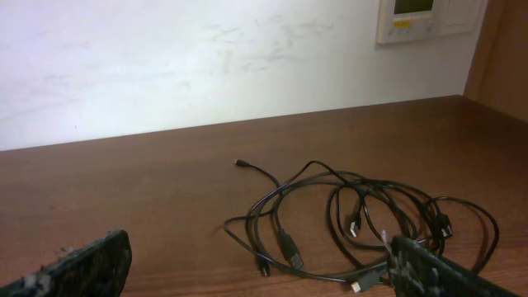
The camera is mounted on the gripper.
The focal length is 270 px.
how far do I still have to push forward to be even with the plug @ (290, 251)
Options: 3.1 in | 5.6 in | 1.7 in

5.6 in

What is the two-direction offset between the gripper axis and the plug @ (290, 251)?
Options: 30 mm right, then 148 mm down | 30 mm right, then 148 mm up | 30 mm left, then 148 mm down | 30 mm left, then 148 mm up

30 mm right, then 148 mm down

